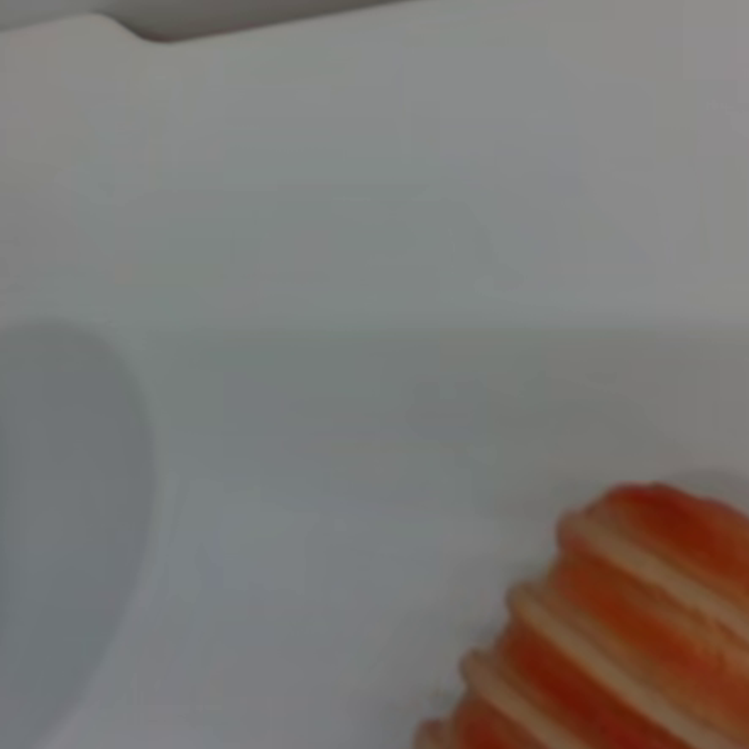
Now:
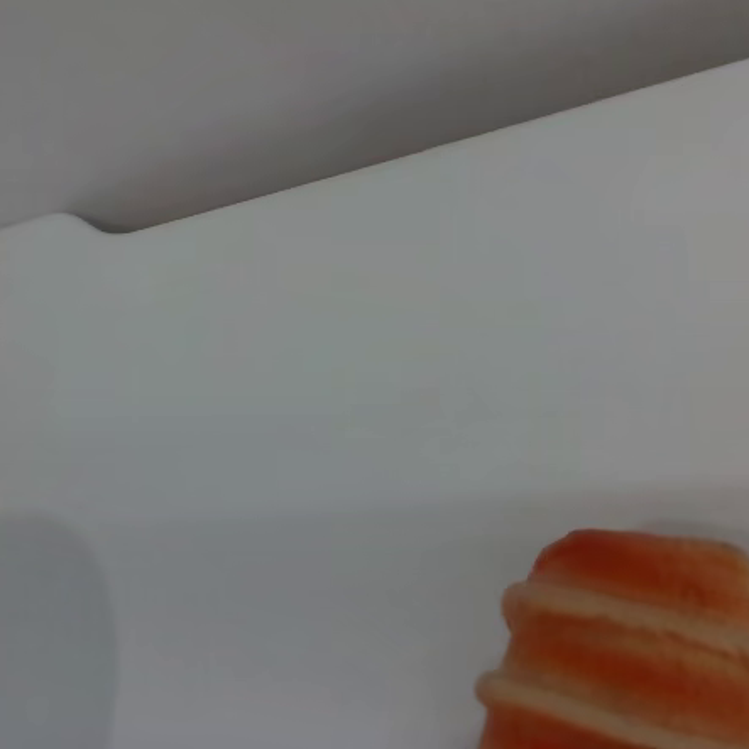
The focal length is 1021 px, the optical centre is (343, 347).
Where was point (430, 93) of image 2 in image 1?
out of view
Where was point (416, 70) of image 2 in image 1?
out of view
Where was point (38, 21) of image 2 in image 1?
out of view
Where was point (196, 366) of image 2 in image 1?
[235, 192]
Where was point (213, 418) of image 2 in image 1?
[252, 248]
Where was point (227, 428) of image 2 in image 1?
[266, 259]
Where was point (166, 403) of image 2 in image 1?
[201, 227]
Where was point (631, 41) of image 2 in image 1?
out of view
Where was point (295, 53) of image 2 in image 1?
out of view
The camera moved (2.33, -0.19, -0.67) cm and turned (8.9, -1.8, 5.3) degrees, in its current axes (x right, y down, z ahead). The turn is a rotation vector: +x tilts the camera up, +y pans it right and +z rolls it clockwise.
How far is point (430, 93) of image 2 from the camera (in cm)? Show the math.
Same point in image 1: out of view, so can't triangulate
Estimated depth ≈ 33.8 cm
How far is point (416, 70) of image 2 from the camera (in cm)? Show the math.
Same point in image 1: out of view, so can't triangulate
Estimated depth ≈ 33.0 cm
